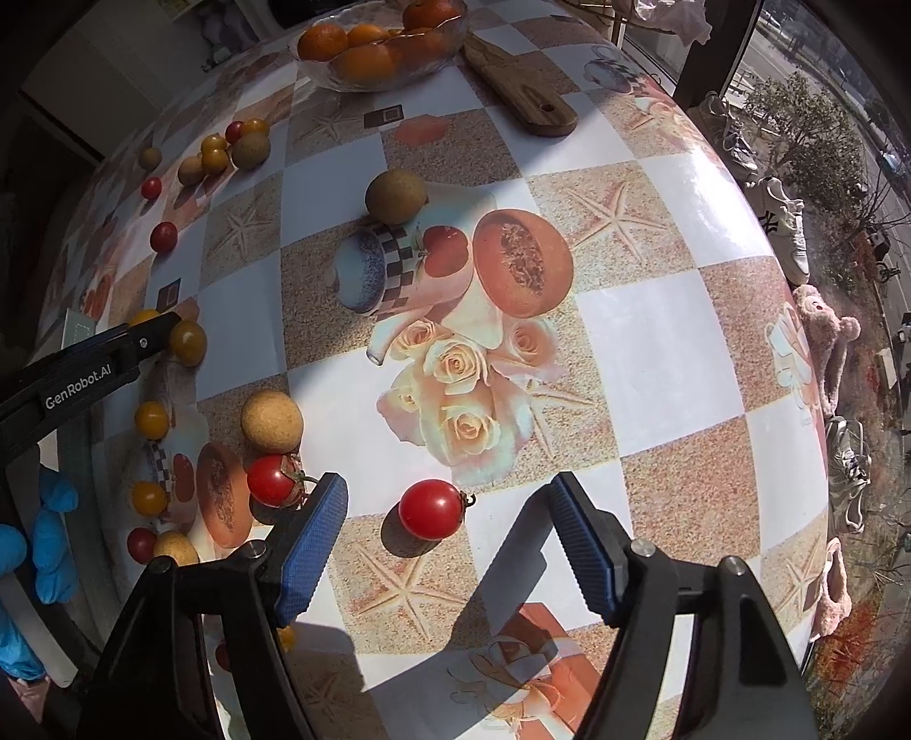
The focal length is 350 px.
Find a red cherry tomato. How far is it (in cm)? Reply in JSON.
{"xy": [431, 507], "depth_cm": 11.1}
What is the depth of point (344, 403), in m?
0.14
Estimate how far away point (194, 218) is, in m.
0.18
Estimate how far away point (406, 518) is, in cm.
11.3
